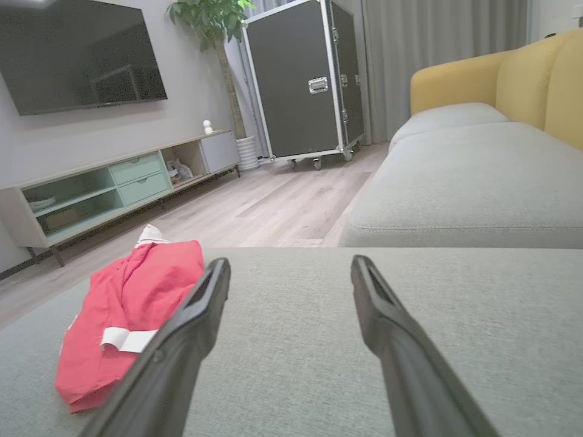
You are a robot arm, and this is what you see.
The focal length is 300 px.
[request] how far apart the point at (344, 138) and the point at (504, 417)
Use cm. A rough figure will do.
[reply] Roughly 257 centimeters in a straight line.
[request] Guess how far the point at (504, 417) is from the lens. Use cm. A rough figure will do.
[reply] The camera is 17 centimeters from the point at (504, 417).
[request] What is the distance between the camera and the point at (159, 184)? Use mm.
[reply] Looks like 2288 millimeters.
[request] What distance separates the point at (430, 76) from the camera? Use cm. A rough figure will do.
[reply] 241 centimeters.
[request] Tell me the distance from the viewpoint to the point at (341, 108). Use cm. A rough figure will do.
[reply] I'd estimate 255 centimeters.
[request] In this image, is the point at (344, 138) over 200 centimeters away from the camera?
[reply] yes
